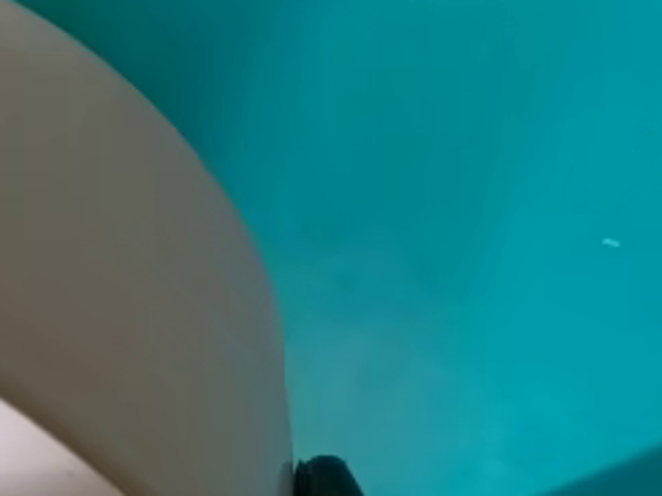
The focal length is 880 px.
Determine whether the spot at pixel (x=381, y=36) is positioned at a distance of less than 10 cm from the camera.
No.
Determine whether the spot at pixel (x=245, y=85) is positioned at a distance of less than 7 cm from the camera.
No.
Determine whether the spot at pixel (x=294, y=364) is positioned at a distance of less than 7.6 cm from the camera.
No.
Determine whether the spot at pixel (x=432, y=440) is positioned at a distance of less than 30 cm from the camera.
Yes.
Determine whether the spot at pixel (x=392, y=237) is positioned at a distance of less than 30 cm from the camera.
Yes.
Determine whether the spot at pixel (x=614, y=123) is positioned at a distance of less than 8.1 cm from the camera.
No.
